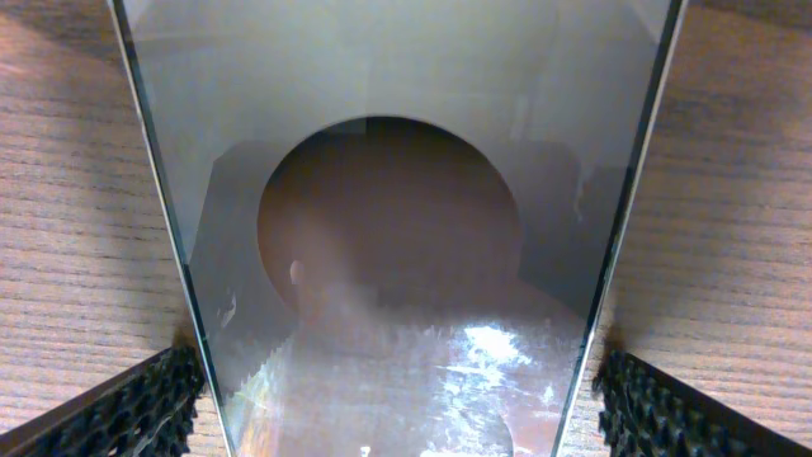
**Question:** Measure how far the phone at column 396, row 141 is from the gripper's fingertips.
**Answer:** 5.5 centimeters

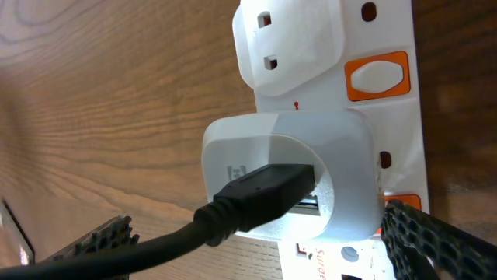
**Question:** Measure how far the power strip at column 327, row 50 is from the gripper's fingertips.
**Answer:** 7.5 centimeters

